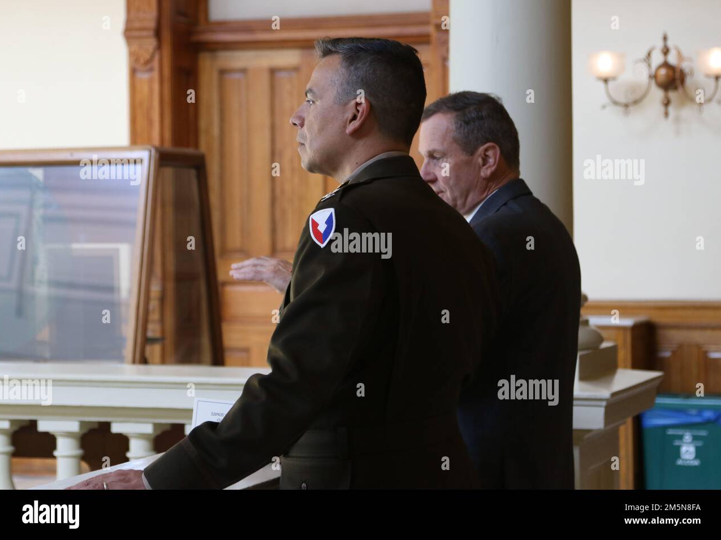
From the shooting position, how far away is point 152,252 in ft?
9.93

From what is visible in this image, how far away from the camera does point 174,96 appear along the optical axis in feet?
19.3

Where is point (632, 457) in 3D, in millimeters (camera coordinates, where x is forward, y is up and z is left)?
(5093, -970, -1407)

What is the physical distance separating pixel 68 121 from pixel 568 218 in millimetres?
4338

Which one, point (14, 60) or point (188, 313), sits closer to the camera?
point (188, 313)

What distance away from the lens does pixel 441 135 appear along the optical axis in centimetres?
194

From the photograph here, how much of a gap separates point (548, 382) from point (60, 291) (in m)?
1.87

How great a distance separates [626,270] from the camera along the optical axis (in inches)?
223

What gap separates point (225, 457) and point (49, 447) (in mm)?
1467

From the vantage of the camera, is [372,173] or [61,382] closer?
[372,173]

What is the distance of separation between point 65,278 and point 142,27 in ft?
10.0

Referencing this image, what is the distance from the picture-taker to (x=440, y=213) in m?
1.42

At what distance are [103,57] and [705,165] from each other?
143 inches

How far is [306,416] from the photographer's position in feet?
4.07

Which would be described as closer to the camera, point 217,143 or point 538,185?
point 538,185

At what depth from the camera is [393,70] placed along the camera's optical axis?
143cm

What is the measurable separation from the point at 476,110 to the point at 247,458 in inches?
37.9

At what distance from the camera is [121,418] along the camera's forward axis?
92.8 inches

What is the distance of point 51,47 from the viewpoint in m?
6.20

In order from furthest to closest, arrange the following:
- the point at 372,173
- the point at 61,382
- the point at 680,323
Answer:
the point at 680,323
the point at 61,382
the point at 372,173

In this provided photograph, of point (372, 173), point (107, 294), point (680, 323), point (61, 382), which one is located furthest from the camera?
point (680, 323)

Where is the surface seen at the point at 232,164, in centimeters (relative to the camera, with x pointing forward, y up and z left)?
(608, 66, 79)

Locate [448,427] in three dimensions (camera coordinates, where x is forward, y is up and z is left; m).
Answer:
(1.42, -0.23, -0.13)
